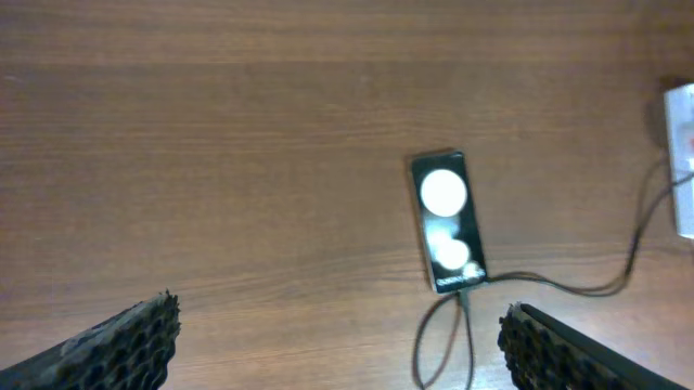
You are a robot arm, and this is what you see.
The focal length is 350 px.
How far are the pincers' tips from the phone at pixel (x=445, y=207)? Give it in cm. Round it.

approx. 35 centimetres

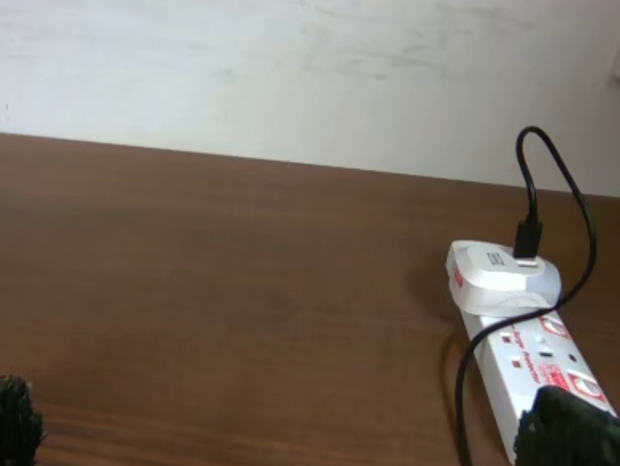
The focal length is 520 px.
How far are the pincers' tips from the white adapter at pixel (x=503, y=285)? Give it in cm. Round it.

approx. 29 centimetres

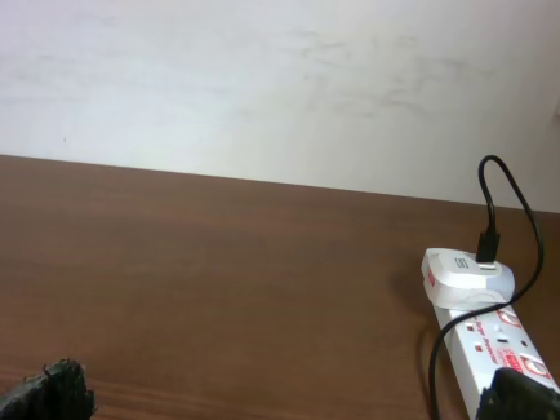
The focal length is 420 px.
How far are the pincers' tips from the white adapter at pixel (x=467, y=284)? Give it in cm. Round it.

approx. 29 centimetres

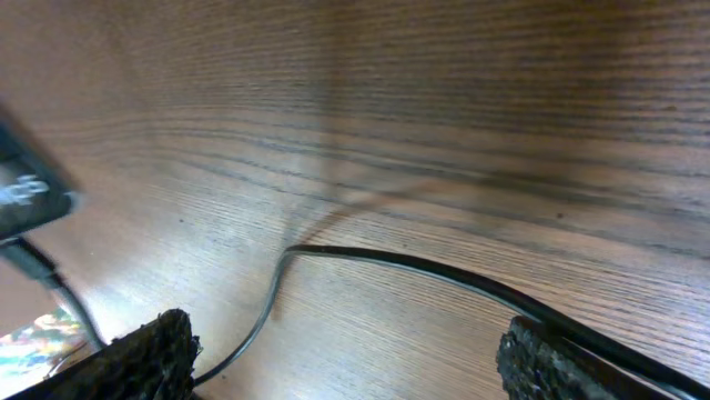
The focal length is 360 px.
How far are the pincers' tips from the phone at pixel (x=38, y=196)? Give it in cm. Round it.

approx. 12 centimetres

